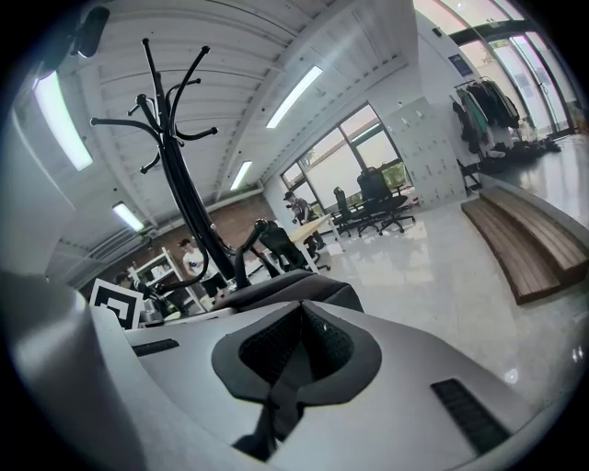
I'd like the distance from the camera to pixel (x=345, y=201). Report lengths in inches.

Around 120.6 in

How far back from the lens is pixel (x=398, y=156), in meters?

Around 2.414 m

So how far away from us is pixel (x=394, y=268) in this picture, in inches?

Around 54.5 in

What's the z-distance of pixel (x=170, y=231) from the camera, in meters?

Around 3.043 m

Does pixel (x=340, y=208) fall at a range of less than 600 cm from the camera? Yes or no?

Yes

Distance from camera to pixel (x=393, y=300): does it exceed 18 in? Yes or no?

Yes

